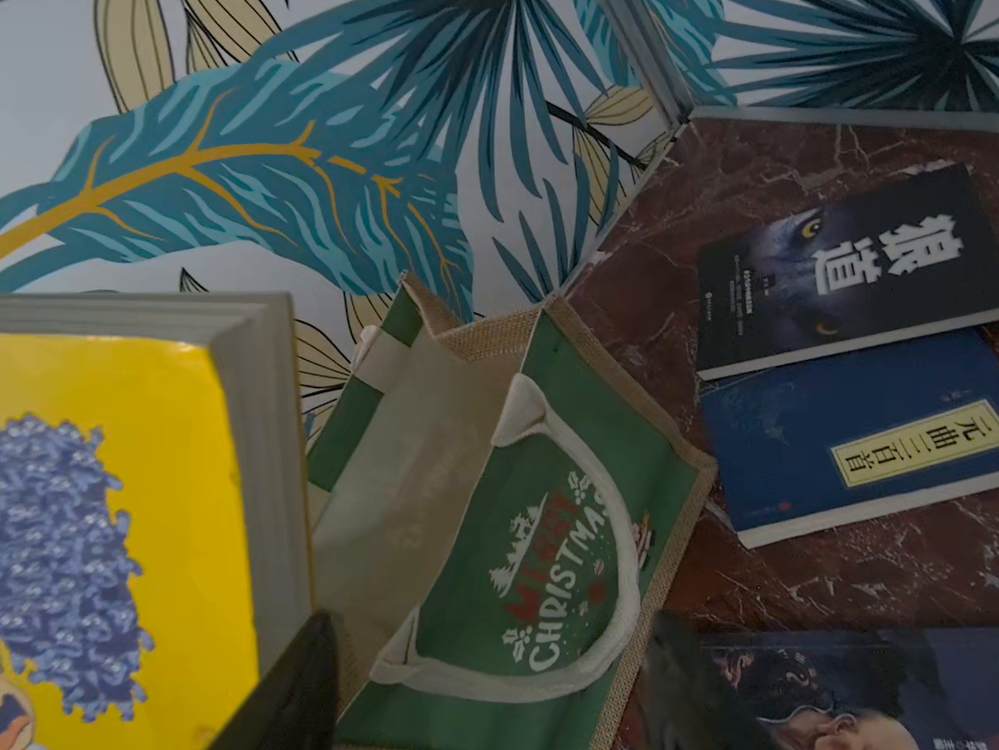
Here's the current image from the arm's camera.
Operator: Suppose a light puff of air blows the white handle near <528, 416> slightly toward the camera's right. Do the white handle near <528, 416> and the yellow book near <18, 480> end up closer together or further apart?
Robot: further apart
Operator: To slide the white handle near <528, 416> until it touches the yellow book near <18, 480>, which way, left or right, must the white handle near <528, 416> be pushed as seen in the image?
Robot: left
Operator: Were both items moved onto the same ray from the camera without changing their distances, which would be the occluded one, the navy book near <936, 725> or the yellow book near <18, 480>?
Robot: the navy book
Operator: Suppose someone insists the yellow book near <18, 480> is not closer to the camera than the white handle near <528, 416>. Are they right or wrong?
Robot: wrong
